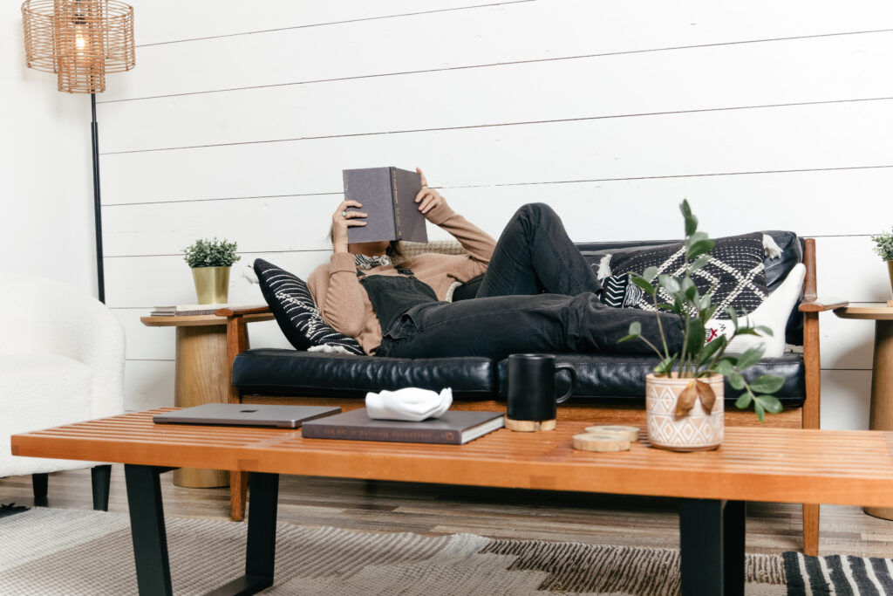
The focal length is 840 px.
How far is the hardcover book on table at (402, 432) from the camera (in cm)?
126.3
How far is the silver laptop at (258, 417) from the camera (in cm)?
148.4
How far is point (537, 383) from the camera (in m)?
1.339
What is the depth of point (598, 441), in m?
1.156
